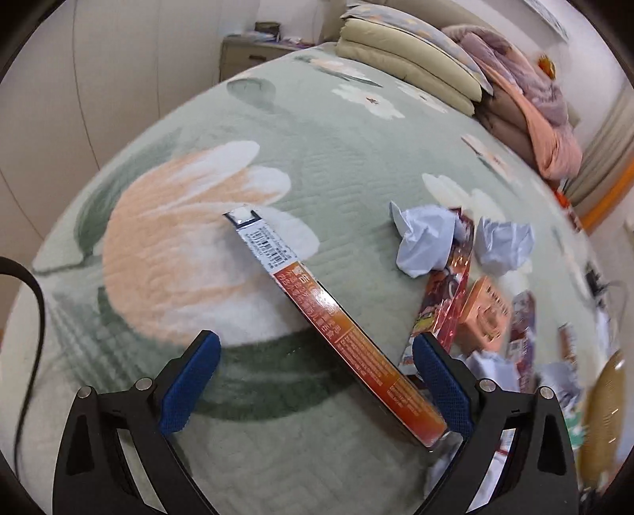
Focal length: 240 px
How far away does the spot at (429, 157) sit from the point where this was shot? Reply in plain English.
26.7 cm, roughly.
What's the camera's distance to the orange box at (349, 349)? Reply in plain English.
Approximately 10.0 cm.
What's the camera's distance to the spot at (473, 129)? Reply in plain English.
54.4 cm from the camera.
